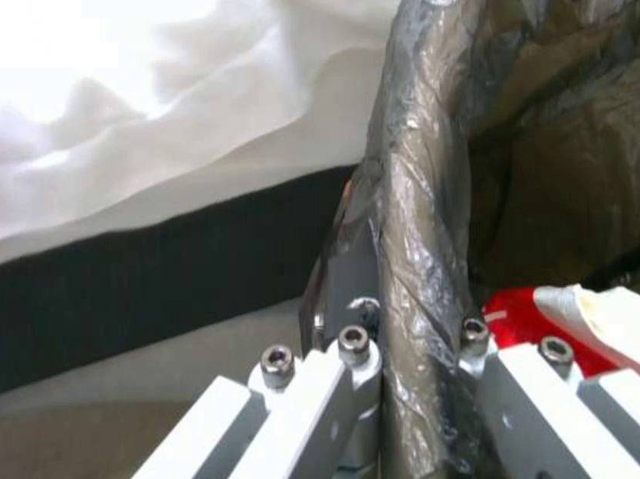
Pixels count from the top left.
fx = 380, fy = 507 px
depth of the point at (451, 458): 84 mm
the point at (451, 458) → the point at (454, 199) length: 54 mm
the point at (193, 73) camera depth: 138 mm
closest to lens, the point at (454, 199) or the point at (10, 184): The point at (454, 199)
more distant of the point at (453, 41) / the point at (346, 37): The point at (346, 37)
